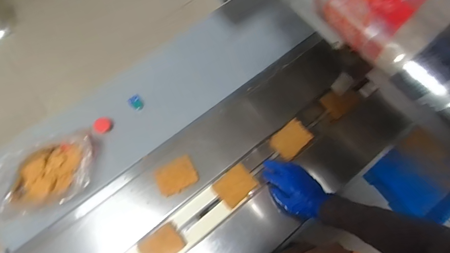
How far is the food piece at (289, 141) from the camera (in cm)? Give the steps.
Opposite edges: (276, 152), (303, 126)
True span ~ 9.4 cm
Apparent span = sqrt((303 - 276)**2 + (152 - 126)**2) = 37 px
Focal length ~ 310 px
Distance = focal length * true span / apparent span = 310 * 9.4 / 37 = 78.8 cm
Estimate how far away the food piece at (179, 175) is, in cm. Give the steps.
Opposite edges: (157, 187), (194, 166)
True span ~ 9.4 cm
Apparent span = sqrt((194 - 157)**2 + (187 - 166)**2) = 43 px
Distance = focal length * true span / apparent span = 310 * 9.4 / 43 = 67.8 cm
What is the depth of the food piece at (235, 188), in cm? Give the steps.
Opposite edges: (220, 198), (249, 172)
True span ~ 9.1 cm
Apparent span = sqrt((249 - 220)**2 + (198 - 172)**2) = 39 px
Distance = focal length * true span / apparent span = 310 * 9.1 / 39 = 72.3 cm
